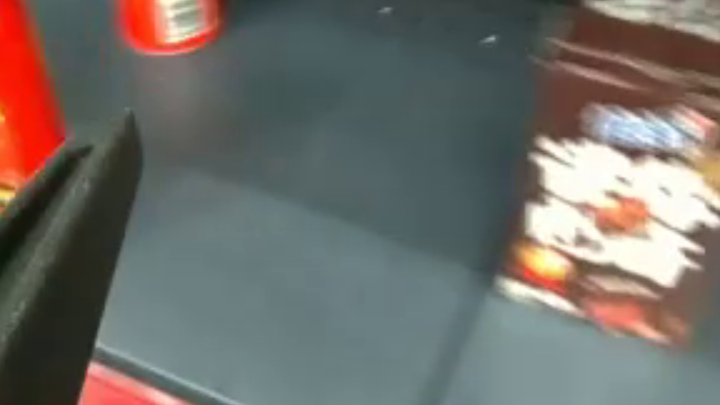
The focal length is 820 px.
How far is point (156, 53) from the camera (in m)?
0.518
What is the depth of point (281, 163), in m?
0.461
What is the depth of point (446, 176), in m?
0.459
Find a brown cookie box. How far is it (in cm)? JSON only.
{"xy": [663, 103], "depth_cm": 34.3}
